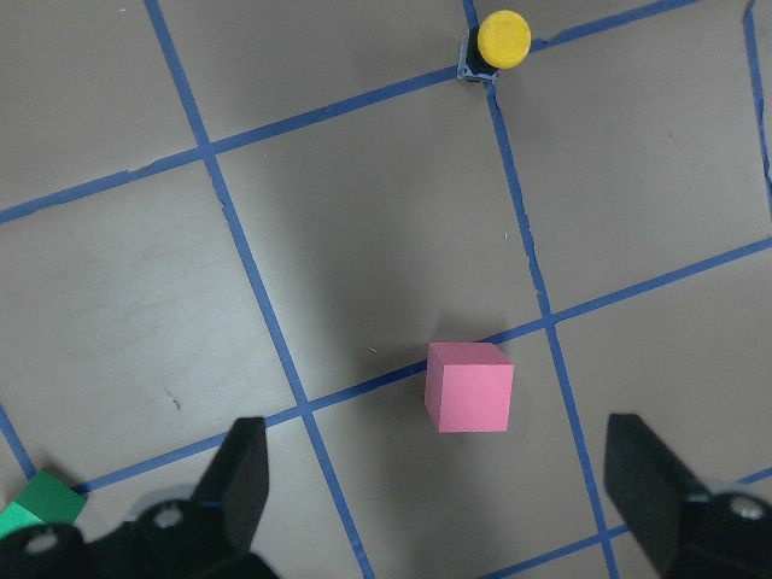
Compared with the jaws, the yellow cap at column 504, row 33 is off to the right.
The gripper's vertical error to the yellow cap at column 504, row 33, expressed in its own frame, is 16.3 cm up.
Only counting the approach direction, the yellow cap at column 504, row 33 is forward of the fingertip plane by 27.2 cm.
